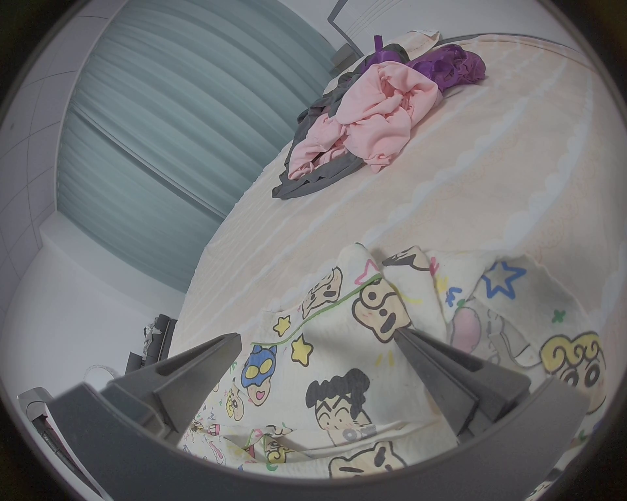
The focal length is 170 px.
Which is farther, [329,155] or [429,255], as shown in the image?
[329,155]

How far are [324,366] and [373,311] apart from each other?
1.95 inches

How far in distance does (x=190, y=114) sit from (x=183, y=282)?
200.7 cm

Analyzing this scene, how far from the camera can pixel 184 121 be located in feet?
3.066

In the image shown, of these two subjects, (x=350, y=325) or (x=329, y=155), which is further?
(x=329, y=155)

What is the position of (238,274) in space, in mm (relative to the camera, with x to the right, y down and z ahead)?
(-168, 53, 358)

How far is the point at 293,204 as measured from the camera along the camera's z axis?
0.324 m

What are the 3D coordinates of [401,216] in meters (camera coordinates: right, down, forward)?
(0.077, -0.030, 0.136)

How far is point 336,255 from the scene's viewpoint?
0.169 metres

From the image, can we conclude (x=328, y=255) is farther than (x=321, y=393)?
Yes

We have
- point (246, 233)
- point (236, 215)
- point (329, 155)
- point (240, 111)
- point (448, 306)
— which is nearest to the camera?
point (448, 306)

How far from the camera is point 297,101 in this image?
104.9 cm

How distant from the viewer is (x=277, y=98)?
3.309ft

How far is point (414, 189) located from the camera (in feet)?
0.453

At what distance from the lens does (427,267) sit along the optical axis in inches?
3.15

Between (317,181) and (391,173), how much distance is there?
13.4 centimetres

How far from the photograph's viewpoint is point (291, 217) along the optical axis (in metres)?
0.296

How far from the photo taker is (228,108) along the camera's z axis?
973 mm

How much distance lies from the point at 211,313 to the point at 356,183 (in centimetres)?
43.7

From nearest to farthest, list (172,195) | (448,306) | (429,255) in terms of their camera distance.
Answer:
(448,306), (429,255), (172,195)

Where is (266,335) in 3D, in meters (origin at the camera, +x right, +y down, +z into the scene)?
(-0.047, 0.087, 0.157)

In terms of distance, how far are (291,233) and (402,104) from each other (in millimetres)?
248

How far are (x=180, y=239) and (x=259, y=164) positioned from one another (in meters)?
1.200
